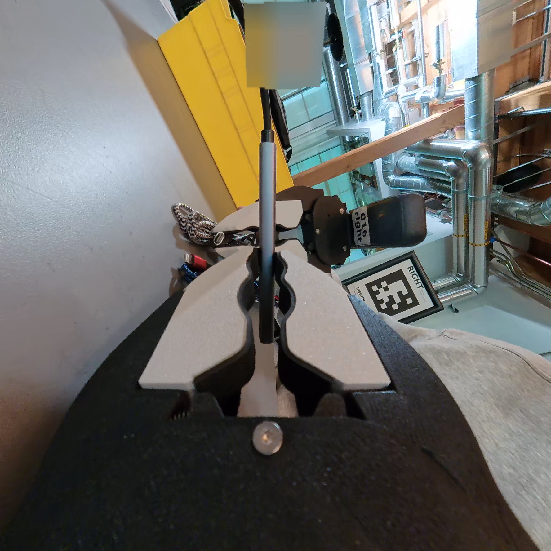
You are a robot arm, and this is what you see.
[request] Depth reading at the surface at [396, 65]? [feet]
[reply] 12.1
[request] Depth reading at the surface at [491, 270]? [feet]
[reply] 10.8
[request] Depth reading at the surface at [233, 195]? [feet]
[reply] 1.3
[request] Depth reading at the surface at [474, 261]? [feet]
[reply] 9.1
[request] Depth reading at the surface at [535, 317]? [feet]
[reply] 8.6
